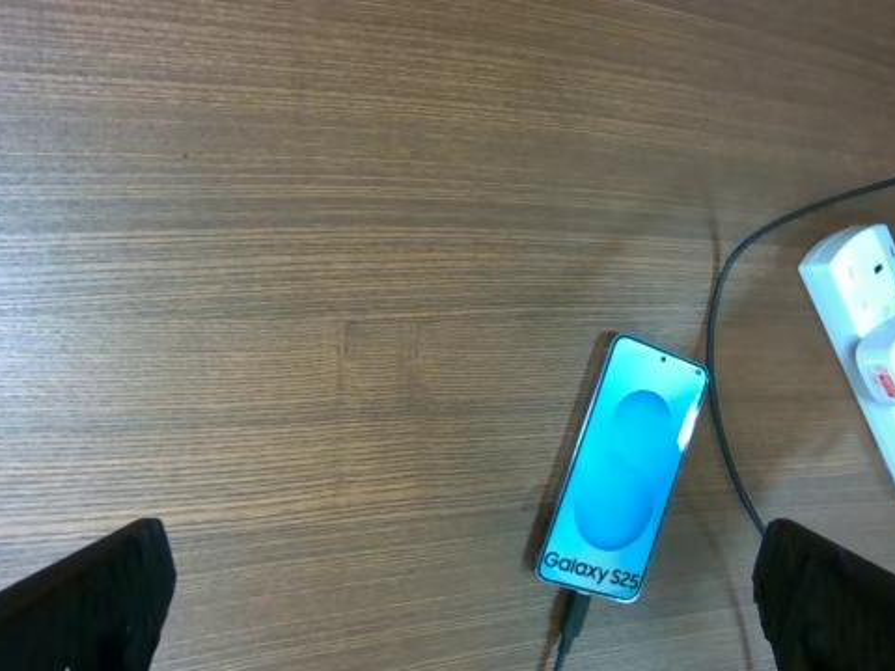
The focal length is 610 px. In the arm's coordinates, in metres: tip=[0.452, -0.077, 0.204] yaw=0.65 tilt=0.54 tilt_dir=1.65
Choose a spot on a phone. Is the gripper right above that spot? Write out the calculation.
Phone: pixel (646, 403)
Going straight down, the gripper lands at: (334, 398)
Offset right in the picture ~ 0.176 m
Offset up in the picture ~ -0.006 m
Picture right, in the arm's axes = (cos(yaw), sin(yaw)) = (cos(0.65), sin(0.65)) = (0.796, 0.605)
Picture up, in the arm's axes = (-sin(yaw), cos(yaw)) = (-0.605, 0.796)
Move = offset right * picture right + offset up * picture up = 0.176 * (0.796, 0.605) + (-0.006) * (-0.605, 0.796) = (0.144, 0.102) m
Target = tip + move = (0.452, -0.077) + (0.144, 0.102) = (0.596, 0.025) m
Length of the move = sqrt(0.144**2 + 0.102**2) = 0.176 m
Lined up (within 0.02 m)? 0.176 >= 0.02, so no
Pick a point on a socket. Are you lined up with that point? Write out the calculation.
Socket: pixel (853, 271)
Going straight down, the gripper lands at: (334, 398)
Offset right in the picture ~ 0.314 m
Offset up in the picture ~ 0.074 m
Picture right, in the arm's axes = (cos(yaw), sin(yaw)) = (cos(0.65), sin(0.65)) = (0.796, 0.605)
Picture up, in the arm's axes = (-sin(yaw), cos(yaw)) = (-0.605, 0.796)
Move = offset right * picture right + offset up * picture up = 0.314 * (0.796, 0.605) + 0.074 * (-0.605, 0.796) = (0.205, 0.249) m
Target = tip + move = (0.452, -0.077) + (0.205, 0.249) = (0.657, 0.172) m
Length of the move = sqrt(0.205**2 + 0.249**2) = 0.323 m
Lined up (within 0.02 m)? 0.323 >= 0.02, so no
